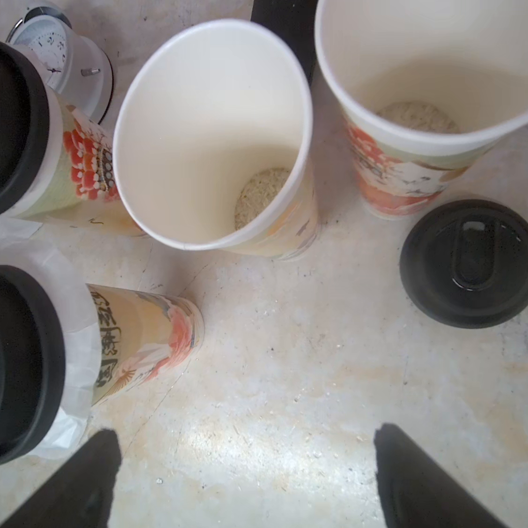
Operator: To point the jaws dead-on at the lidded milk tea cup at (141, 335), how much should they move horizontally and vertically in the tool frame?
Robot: left: 69 mm, down: 39 mm
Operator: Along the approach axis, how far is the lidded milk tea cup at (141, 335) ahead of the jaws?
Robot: approximately 108 mm
